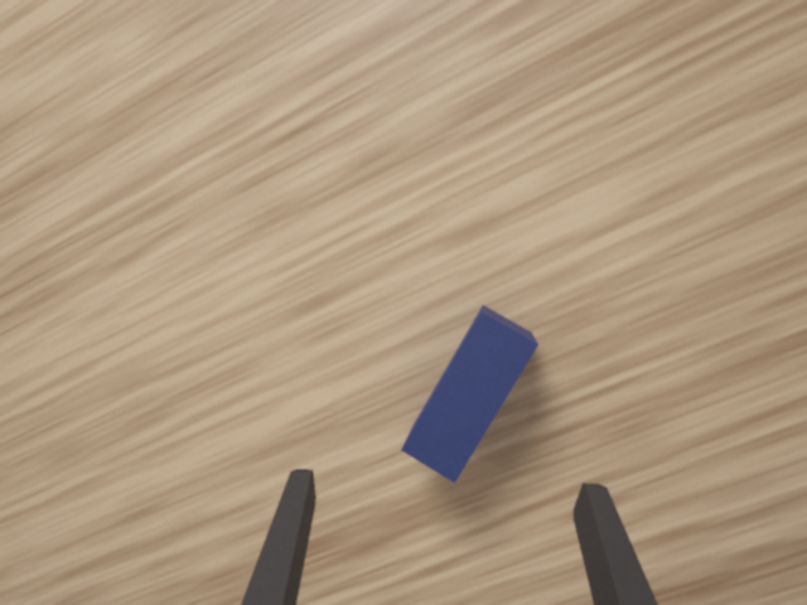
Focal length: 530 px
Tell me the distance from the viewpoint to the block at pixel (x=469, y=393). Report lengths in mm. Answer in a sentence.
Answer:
Relative to the camera, the block at pixel (x=469, y=393) sits at a depth of 217 mm.
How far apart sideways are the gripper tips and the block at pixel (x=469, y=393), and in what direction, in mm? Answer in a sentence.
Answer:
The arm's lateral step to align the jaws with the block at pixel (x=469, y=393) is 14 mm to the right.
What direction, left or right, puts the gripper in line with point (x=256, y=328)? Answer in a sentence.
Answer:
Point (x=256, y=328) lies to the gripper's left.
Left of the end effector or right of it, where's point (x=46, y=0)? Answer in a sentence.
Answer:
Compared with the jaws, point (x=46, y=0) is off to the left.
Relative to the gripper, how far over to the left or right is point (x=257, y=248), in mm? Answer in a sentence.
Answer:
The lateral offset of point (x=257, y=248) from the gripper fingertips is 90 mm to the left.
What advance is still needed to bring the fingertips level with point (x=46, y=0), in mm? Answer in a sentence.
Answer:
Projected onto the approach axis, the distance from the fingertips to point (x=46, y=0) comes to 234 mm.
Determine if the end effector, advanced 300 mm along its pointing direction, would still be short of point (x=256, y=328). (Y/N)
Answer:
N
